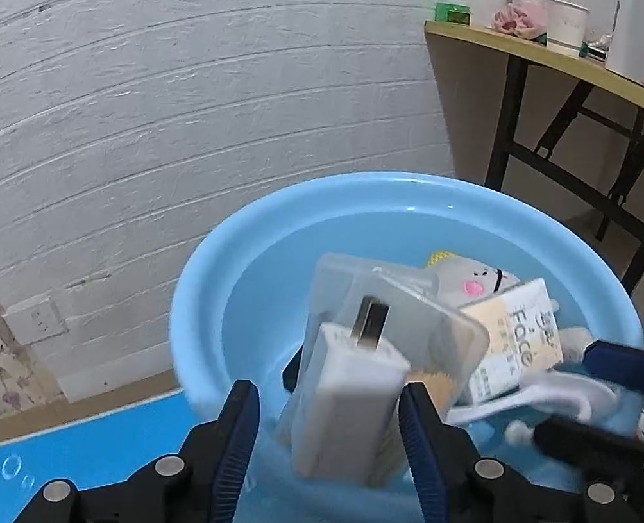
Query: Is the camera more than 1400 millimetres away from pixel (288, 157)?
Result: no
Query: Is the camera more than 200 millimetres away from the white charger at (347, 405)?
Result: no
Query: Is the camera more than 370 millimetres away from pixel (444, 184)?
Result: no
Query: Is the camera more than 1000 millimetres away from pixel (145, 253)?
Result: no
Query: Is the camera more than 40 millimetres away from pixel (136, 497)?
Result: yes
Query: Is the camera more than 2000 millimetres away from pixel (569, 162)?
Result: no
